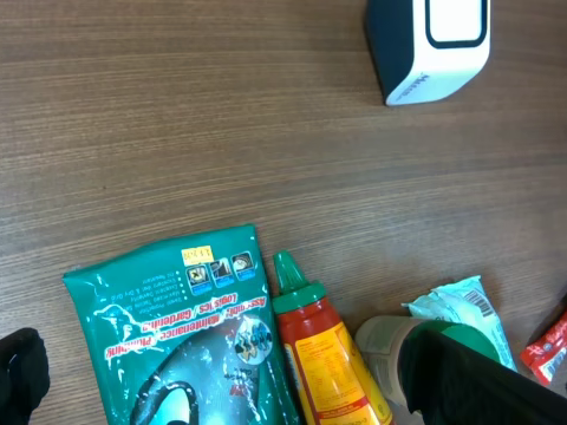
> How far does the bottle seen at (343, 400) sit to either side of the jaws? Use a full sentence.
The sideways correction needed to align the end effector with the bottle seen at (343, 400) is 7.5 centimeters right.
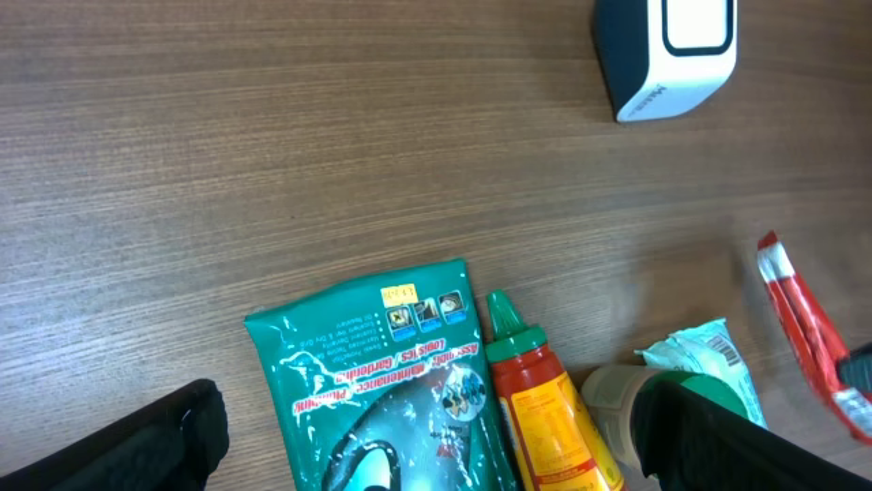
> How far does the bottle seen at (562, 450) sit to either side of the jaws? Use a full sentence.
The sideways correction needed to align the end effector with the bottle seen at (562, 450) is 7.3 centimeters right.
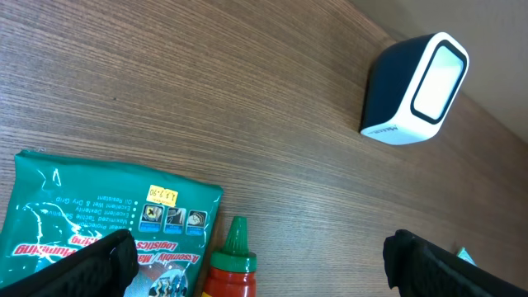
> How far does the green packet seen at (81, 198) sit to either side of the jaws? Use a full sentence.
The sideways correction needed to align the end effector with the green packet seen at (81, 198) is 12.1 centimeters left.
